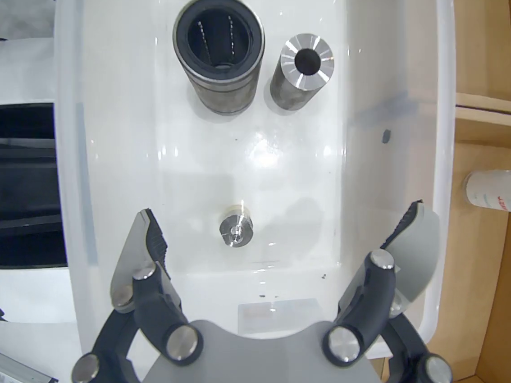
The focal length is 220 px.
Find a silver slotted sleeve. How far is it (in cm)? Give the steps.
Pixel: (303, 72)
Edges: (277, 64), (327, 81)
Size in pixels = sqrt((327 - 277)^2 + (81 - 64)^2) = 53 px
True size ≈ 3.6 cm
Depth = focal length * true size / size in pixels = 220 * 3.6 / 53 = 14.9 cm
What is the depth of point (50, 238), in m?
0.460
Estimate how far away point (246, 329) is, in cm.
21.8
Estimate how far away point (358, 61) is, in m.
0.187
